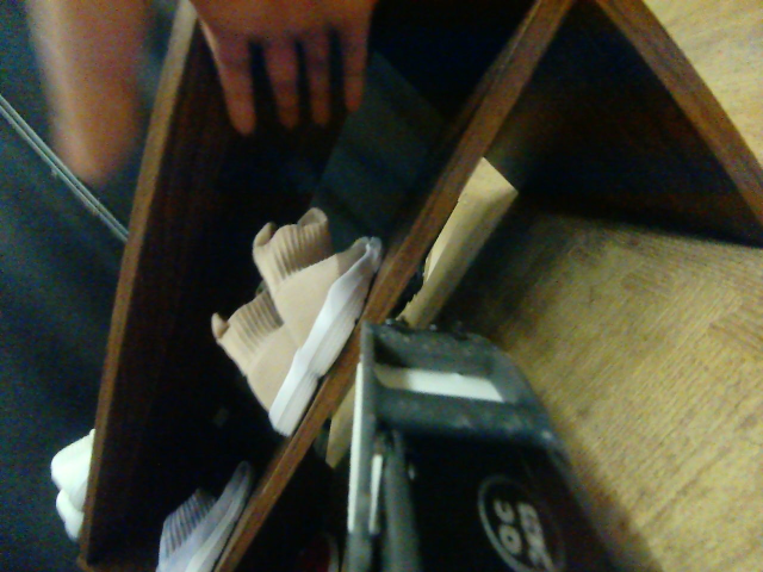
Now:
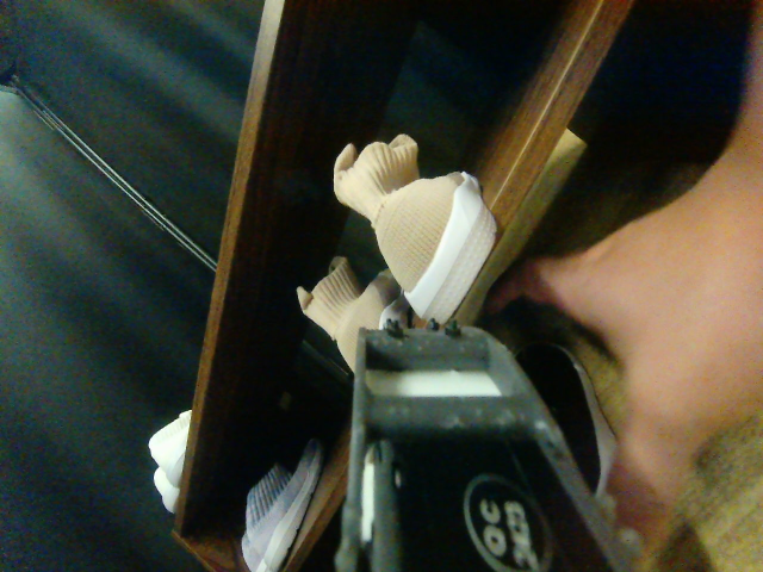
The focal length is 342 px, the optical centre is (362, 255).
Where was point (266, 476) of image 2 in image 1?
[186, 502]
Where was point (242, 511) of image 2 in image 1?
[158, 537]
